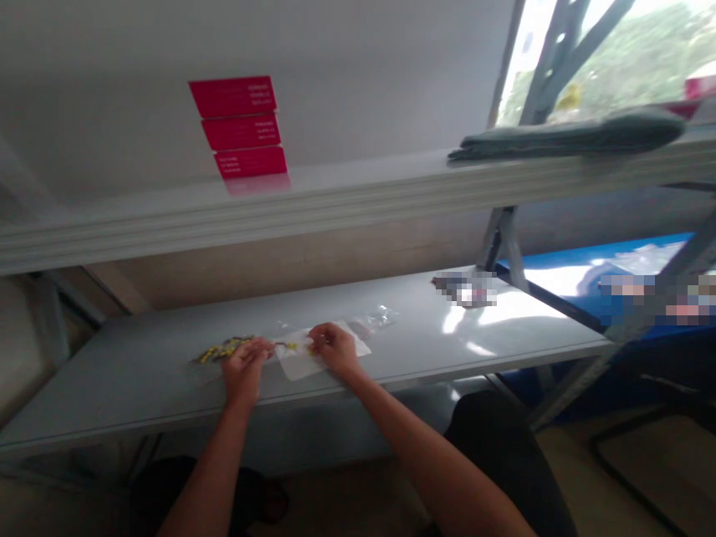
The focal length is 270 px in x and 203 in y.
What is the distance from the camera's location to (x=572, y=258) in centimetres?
84.9

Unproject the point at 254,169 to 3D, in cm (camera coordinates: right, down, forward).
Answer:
(-16.6, -21.0, 41.5)

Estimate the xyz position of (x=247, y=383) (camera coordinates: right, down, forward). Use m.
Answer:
(-0.177, 0.245, 0.399)

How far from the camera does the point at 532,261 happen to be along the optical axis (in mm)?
824

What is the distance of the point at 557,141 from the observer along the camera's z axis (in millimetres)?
277

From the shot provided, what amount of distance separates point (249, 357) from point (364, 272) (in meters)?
0.623

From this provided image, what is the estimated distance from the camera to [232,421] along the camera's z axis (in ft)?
1.124

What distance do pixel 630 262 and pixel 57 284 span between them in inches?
59.23

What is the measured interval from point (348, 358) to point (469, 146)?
421 millimetres

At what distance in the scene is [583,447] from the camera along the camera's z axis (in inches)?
34.38

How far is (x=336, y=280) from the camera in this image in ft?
3.261

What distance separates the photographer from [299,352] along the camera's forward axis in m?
0.522

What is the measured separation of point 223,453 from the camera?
0.306 meters

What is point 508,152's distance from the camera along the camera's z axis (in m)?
0.290

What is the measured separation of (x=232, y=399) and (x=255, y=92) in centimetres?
58.3

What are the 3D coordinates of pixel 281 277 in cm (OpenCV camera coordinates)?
(-27.5, 4.4, 92.3)

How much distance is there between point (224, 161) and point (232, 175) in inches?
1.08

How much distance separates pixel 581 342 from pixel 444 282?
322 mm
